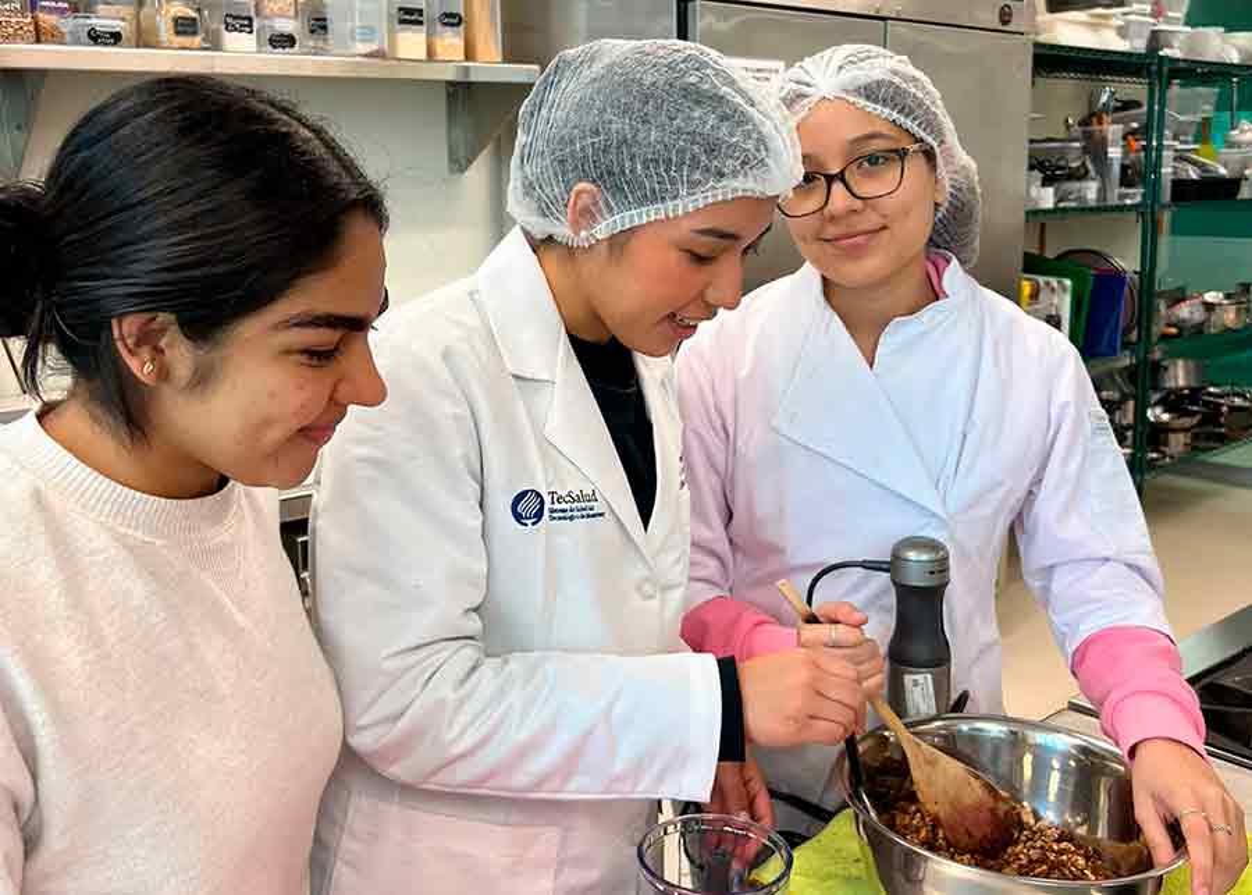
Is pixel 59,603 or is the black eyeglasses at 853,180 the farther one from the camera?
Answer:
The black eyeglasses at 853,180
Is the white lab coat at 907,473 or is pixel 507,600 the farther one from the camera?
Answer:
The white lab coat at 907,473
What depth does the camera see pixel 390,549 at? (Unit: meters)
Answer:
1.20 m
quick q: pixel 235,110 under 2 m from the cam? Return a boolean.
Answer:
True
